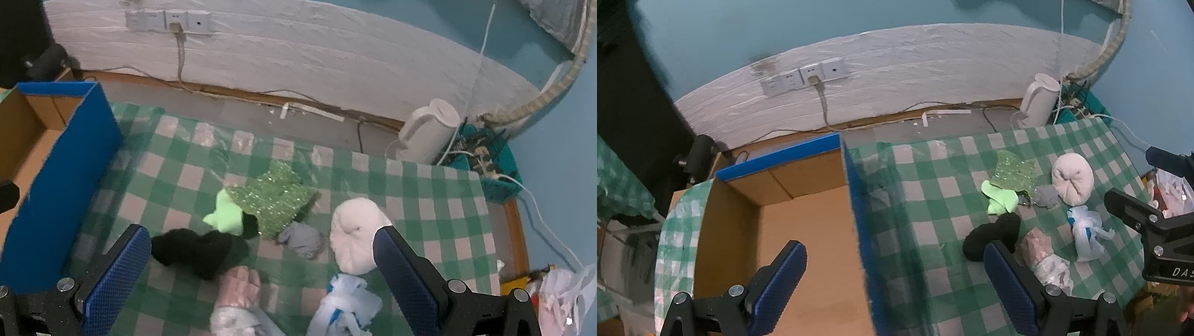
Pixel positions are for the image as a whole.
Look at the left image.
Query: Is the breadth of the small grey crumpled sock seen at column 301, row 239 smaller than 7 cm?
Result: yes
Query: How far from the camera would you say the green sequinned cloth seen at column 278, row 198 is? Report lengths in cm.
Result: ~32.5 cm
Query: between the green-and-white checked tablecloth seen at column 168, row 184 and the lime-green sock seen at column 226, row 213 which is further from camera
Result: the green-and-white checked tablecloth
